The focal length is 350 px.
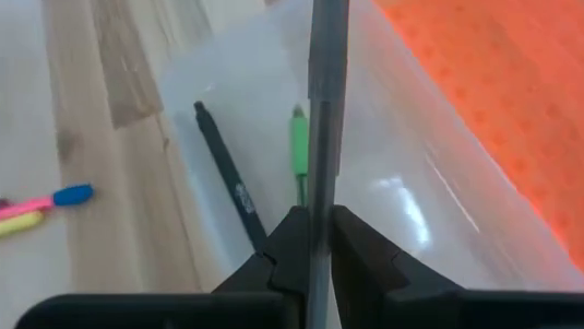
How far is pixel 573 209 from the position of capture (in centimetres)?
18.6

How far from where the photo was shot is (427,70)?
220mm

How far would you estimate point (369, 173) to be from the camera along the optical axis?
20.7 cm

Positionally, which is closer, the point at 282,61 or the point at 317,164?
the point at 317,164

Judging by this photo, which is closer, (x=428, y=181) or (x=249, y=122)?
(x=428, y=181)

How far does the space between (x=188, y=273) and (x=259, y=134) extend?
0.306 feet

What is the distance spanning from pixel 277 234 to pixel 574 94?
209mm

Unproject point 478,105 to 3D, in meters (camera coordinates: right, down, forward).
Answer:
(0.109, -0.034, 0.210)

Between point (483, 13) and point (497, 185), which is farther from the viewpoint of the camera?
point (483, 13)

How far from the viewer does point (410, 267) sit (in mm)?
69

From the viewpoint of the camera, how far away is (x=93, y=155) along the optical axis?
9.43 inches

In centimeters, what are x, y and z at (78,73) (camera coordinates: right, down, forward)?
(-16.4, -6.9, 26.4)

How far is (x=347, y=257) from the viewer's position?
78 millimetres

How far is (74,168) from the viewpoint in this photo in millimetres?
238

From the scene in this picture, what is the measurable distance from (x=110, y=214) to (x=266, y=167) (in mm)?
106

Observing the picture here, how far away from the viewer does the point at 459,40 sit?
0.224 m

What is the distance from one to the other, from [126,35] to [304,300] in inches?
10.79

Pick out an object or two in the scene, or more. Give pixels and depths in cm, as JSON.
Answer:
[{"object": "supply box", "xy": [410, 207], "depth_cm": 19.7}, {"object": "grey pen", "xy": [329, 81], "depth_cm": 9.5}]
